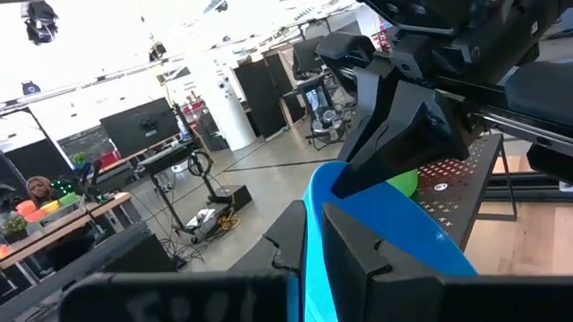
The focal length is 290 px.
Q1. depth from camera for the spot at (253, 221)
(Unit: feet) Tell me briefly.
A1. Maybe 10 feet.

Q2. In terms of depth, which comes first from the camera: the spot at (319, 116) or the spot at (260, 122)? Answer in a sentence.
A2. It's the spot at (319, 116).

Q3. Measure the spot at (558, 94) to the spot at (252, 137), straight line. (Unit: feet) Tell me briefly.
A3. Somewhere around 19 feet.

